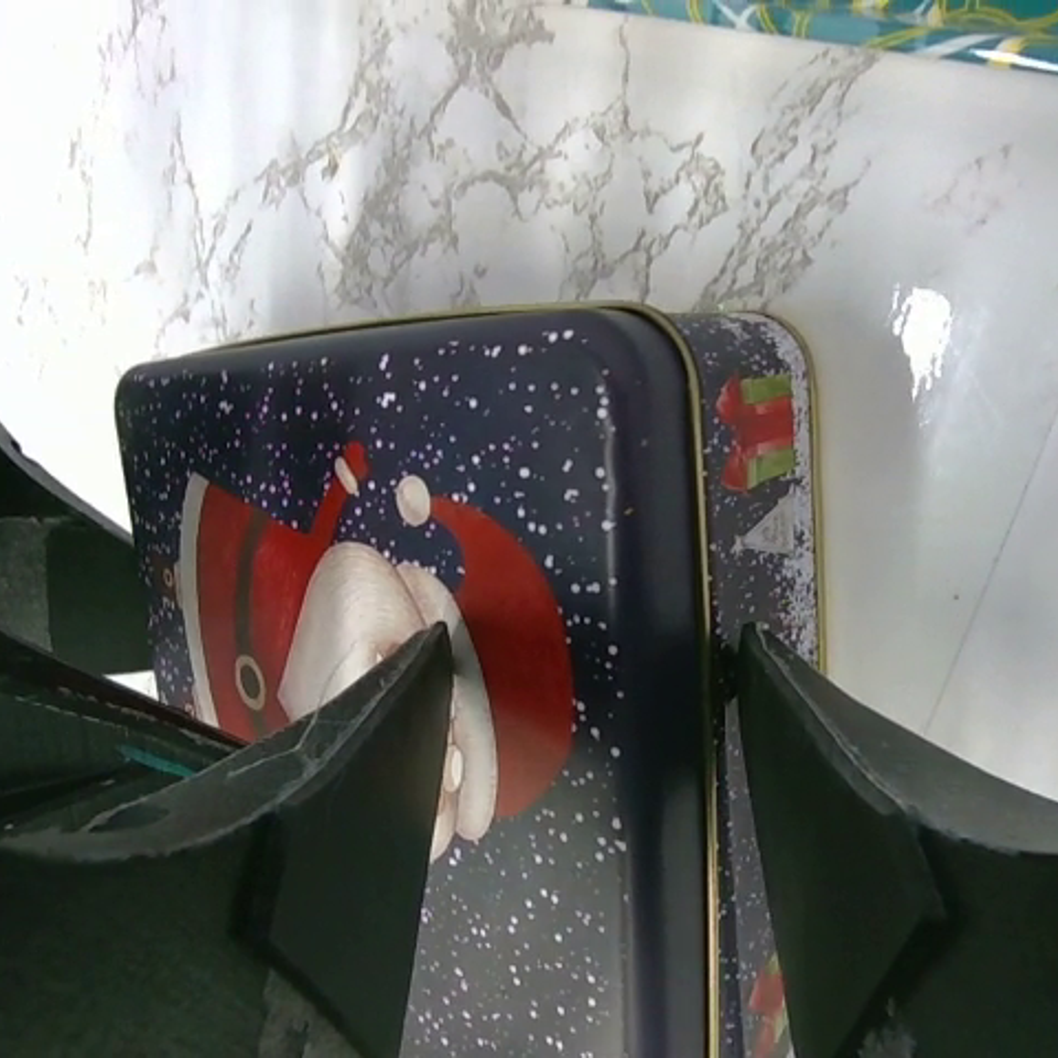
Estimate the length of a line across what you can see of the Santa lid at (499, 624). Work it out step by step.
Physical span ≈ 4.7 cm
Opposite edges: (461, 504), (550, 781)
Apparent span = √((550 − 461)² + (781 − 504)²) = 291 px
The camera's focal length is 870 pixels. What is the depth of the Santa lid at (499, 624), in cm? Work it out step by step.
Distance = focal length × physical span / apparent span = 870 × 4.7 / 291 = 14.1 cm
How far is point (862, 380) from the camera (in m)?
0.164
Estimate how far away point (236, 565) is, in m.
0.193
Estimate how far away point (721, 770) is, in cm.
13.6
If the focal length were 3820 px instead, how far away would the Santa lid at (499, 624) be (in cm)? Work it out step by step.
Distance = focal length × physical span / apparent span = 3820 × 4.7 / 291 = 61.7 cm
